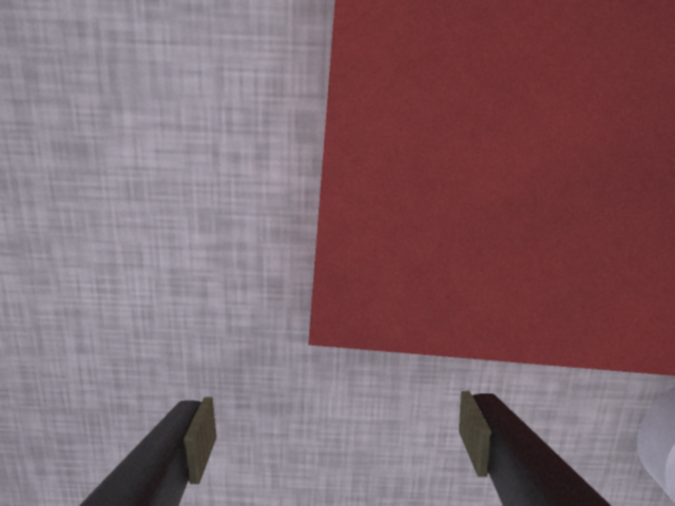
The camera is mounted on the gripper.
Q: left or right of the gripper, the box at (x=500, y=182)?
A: Right
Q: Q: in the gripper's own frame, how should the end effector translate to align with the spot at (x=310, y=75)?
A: Left: 0.009m; up: 0.092m
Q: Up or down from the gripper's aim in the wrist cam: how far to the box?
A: Up: 0.055m
